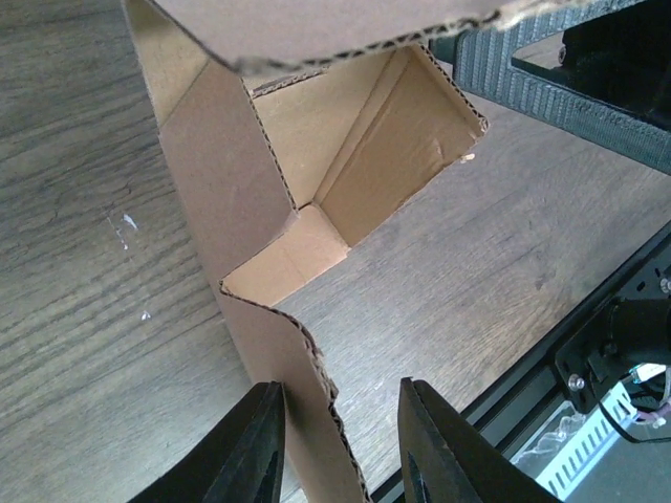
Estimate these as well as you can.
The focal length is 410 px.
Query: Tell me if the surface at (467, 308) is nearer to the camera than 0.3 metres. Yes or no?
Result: No.
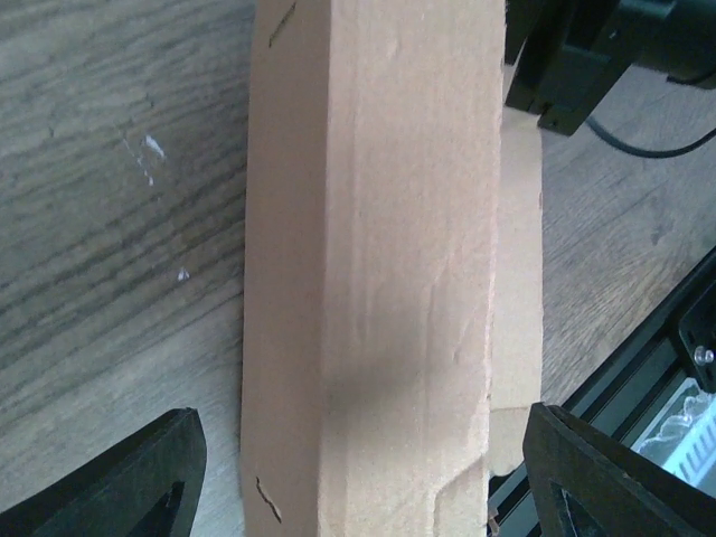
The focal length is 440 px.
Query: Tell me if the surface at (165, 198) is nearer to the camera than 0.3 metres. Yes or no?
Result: Yes.
